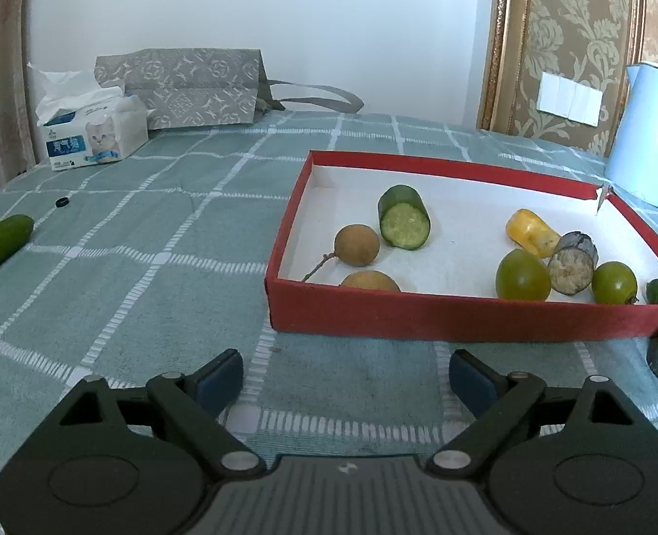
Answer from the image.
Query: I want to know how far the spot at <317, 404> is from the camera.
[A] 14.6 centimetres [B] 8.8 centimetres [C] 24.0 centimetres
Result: A
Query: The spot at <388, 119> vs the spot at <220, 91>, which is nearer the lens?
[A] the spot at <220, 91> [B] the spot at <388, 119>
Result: A
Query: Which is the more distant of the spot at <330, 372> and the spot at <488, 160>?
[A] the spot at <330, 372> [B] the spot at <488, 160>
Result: B
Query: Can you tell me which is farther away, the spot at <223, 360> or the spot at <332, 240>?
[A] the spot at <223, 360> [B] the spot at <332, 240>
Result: B
